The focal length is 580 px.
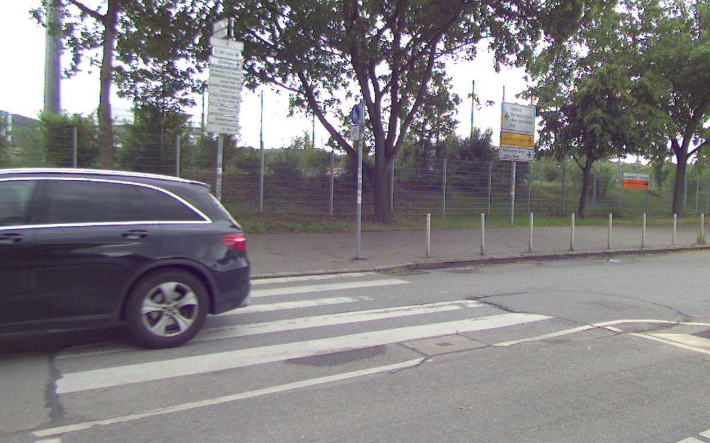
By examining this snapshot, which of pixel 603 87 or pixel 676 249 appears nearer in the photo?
pixel 676 249

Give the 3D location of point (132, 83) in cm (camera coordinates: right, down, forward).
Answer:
(-686, -412, 1857)

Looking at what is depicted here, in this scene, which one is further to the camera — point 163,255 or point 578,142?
point 578,142

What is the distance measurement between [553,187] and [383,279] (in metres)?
23.4

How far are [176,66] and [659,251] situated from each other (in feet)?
50.4

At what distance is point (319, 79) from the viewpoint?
2122cm

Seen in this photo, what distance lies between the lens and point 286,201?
1914cm

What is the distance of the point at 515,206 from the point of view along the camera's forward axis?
25304 millimetres

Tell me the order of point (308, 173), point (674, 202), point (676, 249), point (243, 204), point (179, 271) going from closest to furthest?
point (179, 271) < point (243, 204) < point (676, 249) < point (308, 173) < point (674, 202)

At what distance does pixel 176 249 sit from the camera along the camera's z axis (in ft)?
18.8

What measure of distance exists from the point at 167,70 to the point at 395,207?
887 centimetres

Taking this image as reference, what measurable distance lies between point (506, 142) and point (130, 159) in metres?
12.8

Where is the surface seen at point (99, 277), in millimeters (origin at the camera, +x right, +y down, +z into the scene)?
(-2314, 480, 5531)

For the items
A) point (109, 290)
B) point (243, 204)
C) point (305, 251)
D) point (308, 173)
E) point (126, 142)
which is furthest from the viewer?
point (308, 173)

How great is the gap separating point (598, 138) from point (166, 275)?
22.7 m

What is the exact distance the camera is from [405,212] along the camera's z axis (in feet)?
70.4

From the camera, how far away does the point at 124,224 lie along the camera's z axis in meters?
5.66

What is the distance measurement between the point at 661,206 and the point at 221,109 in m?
29.2

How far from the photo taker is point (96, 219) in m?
5.49

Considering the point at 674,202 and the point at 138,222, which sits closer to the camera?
the point at 138,222

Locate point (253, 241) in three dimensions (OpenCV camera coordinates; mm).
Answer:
(-1055, 196, 6275)

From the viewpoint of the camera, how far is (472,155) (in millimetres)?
25519

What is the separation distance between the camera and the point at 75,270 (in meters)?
5.30
